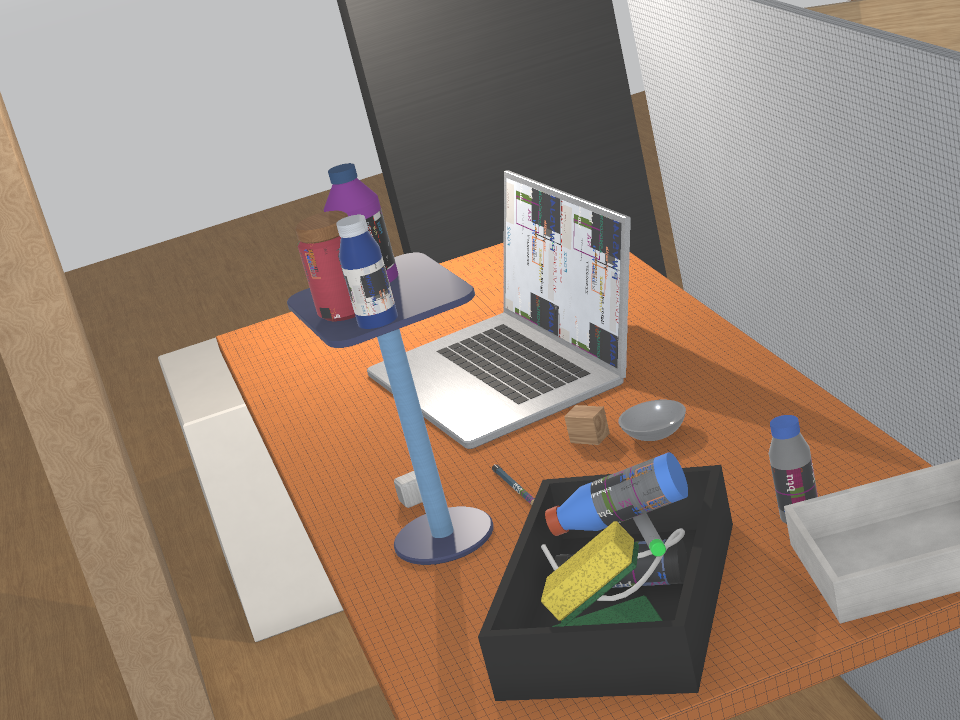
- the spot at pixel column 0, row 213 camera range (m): 2.71
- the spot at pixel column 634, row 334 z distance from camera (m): 2.35
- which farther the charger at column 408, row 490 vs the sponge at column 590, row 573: charger
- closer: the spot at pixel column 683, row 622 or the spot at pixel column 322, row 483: spot at pixel column 683, row 622
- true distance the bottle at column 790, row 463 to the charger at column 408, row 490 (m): 0.49
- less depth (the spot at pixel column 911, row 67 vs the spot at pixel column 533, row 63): spot at pixel column 911, row 67
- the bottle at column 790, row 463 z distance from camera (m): 1.76
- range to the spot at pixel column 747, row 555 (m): 1.76
